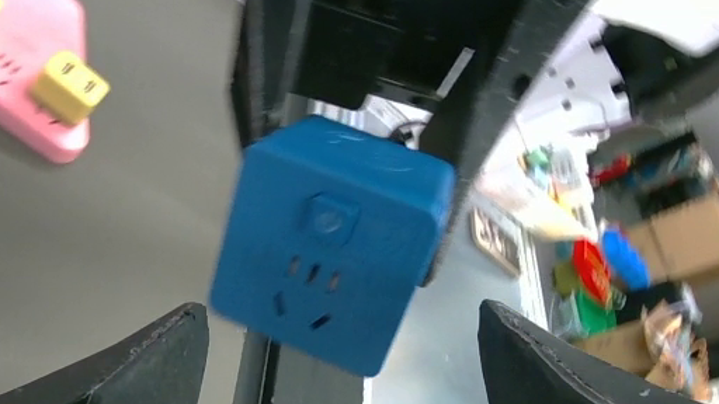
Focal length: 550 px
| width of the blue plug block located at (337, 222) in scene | 5.8 centimeters |
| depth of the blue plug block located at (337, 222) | 15.0 centimeters |
